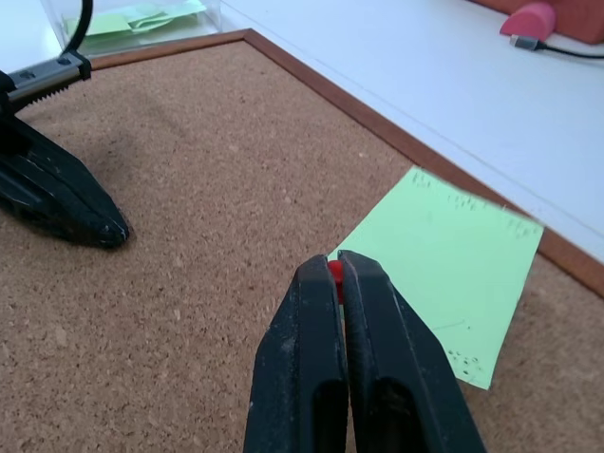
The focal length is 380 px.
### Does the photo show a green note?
yes

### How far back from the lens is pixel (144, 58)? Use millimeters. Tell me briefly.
Looks like 286 millimeters.

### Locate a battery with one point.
I don't see the battery anywhere in the frame.

